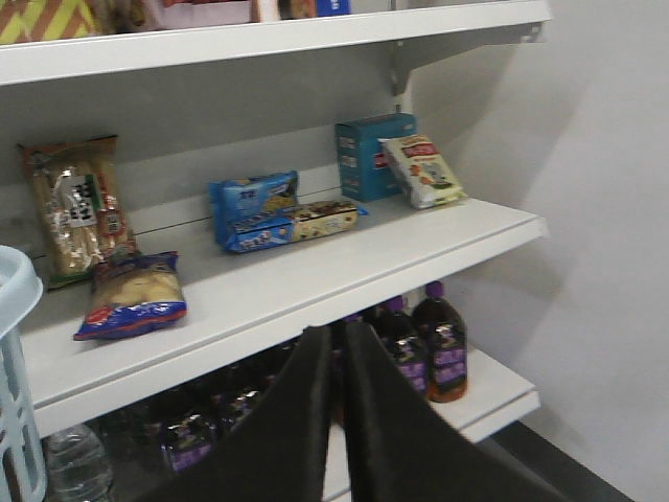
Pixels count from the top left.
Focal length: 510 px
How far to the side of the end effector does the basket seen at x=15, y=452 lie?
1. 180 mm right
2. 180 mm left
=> 2. 180 mm left
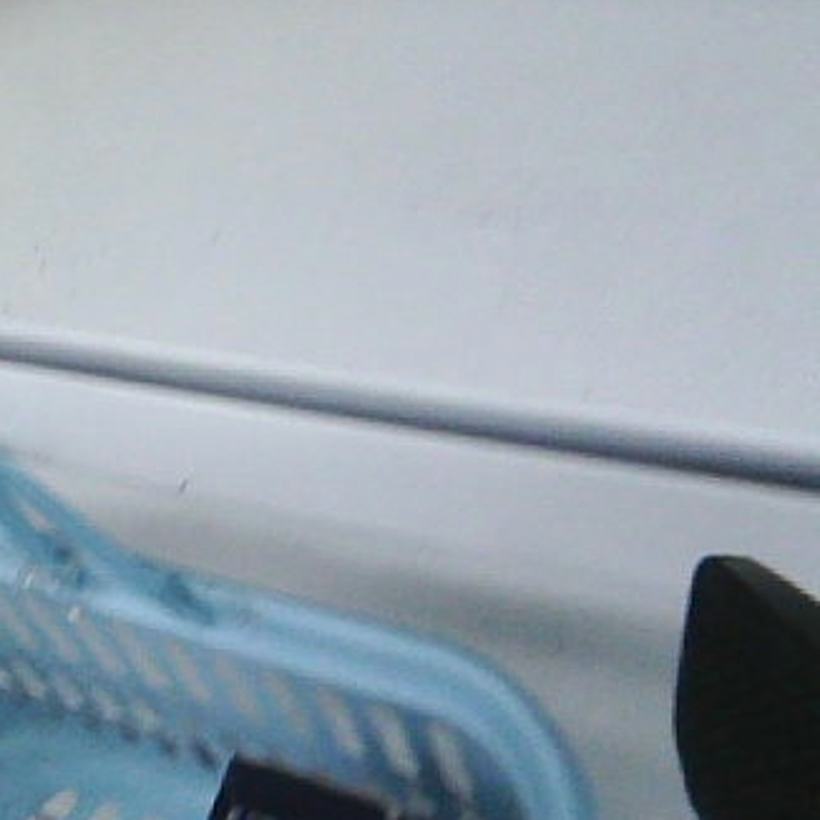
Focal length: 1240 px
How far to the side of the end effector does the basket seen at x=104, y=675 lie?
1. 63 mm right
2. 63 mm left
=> 2. 63 mm left
